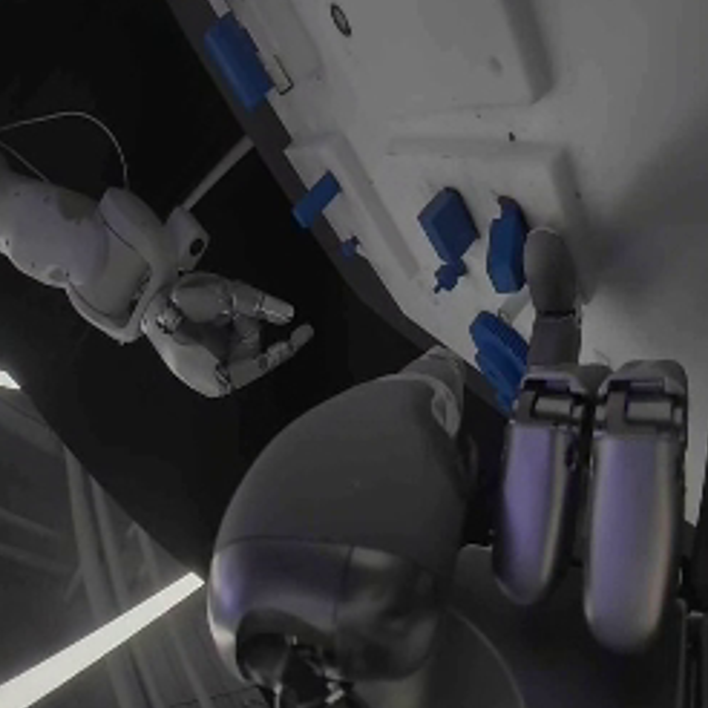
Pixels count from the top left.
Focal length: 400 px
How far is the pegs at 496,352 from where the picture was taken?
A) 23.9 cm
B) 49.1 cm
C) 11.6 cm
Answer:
A
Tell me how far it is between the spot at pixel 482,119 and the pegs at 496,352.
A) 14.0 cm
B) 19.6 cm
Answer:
A
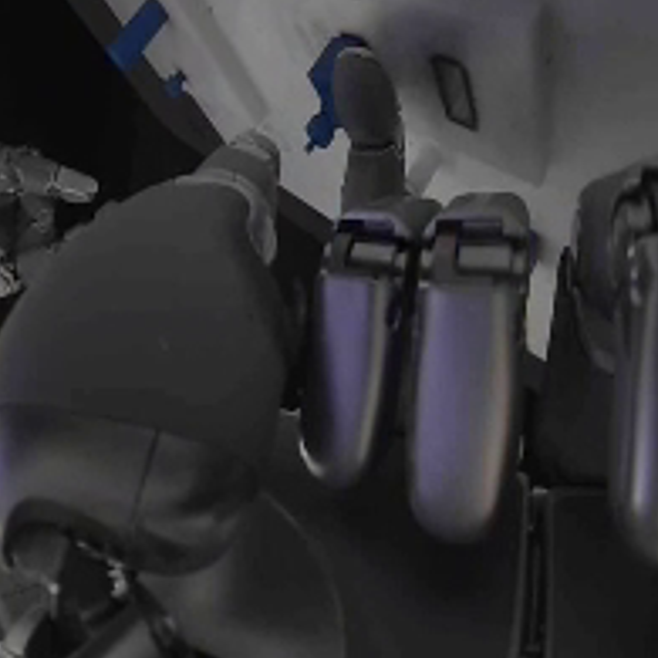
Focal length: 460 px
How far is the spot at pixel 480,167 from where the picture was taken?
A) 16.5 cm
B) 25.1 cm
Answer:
A
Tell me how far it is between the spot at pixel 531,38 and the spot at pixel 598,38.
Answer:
1.7 cm
